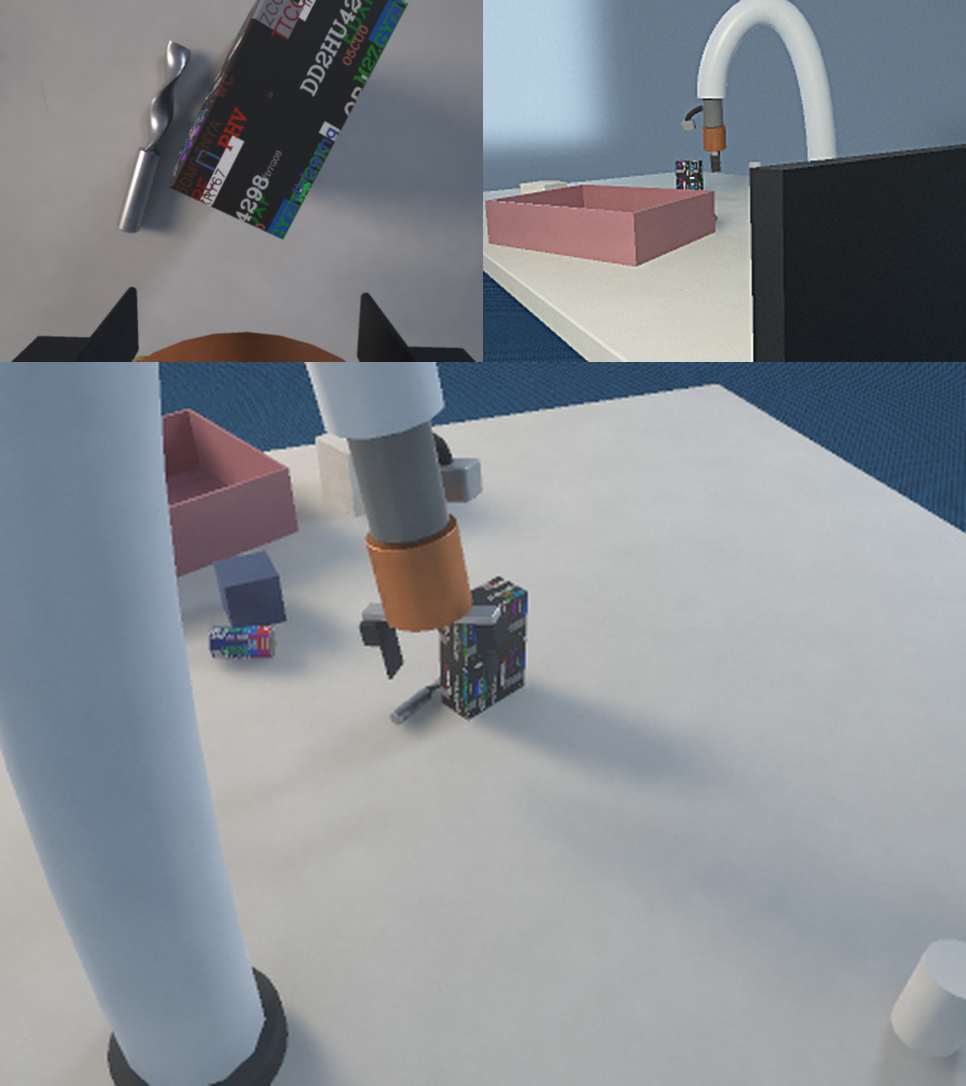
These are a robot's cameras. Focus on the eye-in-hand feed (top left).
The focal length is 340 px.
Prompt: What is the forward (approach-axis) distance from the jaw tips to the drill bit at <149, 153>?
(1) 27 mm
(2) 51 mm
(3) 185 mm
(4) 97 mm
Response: (2) 51 mm

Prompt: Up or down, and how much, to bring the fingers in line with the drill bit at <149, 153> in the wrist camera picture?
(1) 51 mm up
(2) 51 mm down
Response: (1) 51 mm up

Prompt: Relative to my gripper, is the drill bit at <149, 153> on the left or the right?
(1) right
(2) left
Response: (2) left

